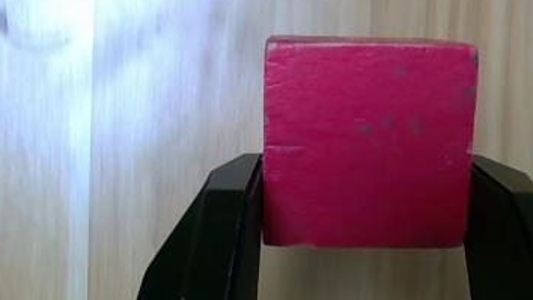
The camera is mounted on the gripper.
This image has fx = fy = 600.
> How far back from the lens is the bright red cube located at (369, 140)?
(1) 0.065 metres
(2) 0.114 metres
2
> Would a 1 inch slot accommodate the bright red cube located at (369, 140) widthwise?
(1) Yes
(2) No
2
